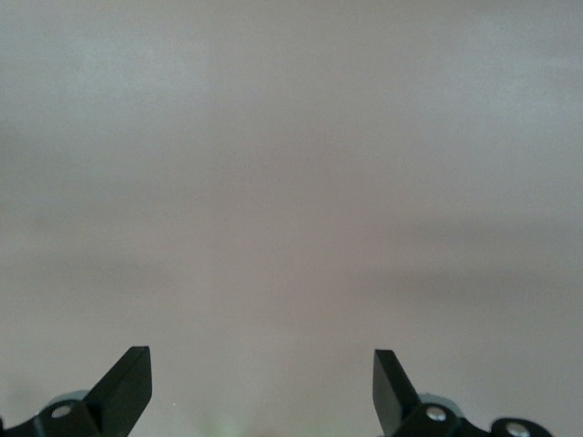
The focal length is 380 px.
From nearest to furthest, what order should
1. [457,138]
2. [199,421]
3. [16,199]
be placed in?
1. [457,138]
2. [16,199]
3. [199,421]

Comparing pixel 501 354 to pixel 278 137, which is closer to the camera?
pixel 278 137

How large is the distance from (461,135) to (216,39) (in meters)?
0.362

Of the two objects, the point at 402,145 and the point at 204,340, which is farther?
the point at 204,340

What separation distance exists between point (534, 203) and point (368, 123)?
10.55 inches

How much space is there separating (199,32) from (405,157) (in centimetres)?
32.9

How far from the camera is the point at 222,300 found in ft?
1.945

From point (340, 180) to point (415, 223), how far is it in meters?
0.129

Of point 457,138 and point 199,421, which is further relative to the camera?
point 199,421

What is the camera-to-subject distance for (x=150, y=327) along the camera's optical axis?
23.93 inches

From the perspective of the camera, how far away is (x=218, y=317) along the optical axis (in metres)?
0.600

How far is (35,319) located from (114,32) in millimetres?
464

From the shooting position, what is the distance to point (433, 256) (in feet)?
1.857

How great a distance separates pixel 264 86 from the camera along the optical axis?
20.47 inches

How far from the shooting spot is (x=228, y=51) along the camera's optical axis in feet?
1.677

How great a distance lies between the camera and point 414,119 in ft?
1.716

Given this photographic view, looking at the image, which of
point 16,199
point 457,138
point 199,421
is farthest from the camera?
point 199,421

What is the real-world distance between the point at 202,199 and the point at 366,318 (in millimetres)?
312

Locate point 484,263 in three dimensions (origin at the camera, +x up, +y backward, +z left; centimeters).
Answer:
(-6.7, -56.6, -29.0)

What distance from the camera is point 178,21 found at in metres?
0.504

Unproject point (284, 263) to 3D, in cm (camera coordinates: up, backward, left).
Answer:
(-6.8, -57.6, 1.0)

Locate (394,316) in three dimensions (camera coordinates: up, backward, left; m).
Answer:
(-0.154, -0.590, -0.161)

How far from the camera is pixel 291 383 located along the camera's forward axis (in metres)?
0.623
